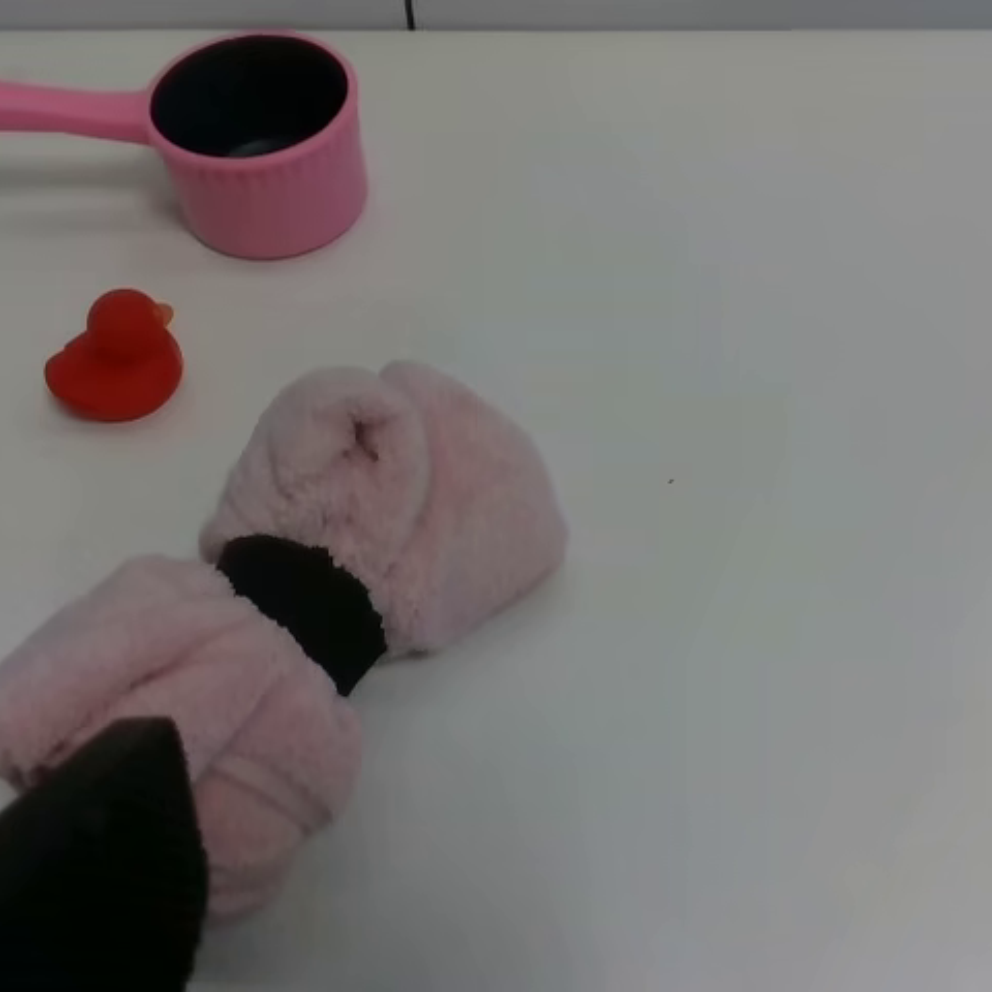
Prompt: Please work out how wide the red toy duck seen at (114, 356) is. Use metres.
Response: 0.054 metres

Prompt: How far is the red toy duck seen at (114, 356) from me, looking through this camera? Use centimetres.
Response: 46.7 centimetres

